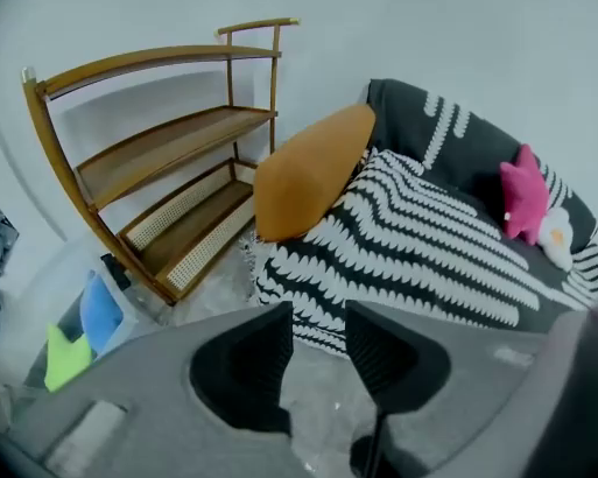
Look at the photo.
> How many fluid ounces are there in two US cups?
There are 16 US fluid ounces in two US cups.
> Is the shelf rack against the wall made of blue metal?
No, the shelf rack is brown and appears to be made of wood.
> I need to know which of the spot at pixel (210, 280) and the spot at pixel (421, 148) is farther from the camera. Answer in a sentence.
Of the spot at pixel (210, 280) and the spot at pixel (421, 148), the more distant from the viewpoint is the spot at pixel (210, 280).
> Depth ordering question: the wooden shelf rack @ (173, 166) in front of the spot at pixel (212, 295) relative to the camera? Reply YES or NO.
YES
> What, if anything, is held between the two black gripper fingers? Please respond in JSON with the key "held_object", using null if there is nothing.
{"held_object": null}
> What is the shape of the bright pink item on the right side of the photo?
The bright pink item is shaped like a star.
> Is the gap between the camera and the spot at pixel (447, 219) smaller than 0.15 meters? Reply YES or NO.
NO
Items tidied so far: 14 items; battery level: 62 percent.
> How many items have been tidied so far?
A total of 14 items have been tidied so far.
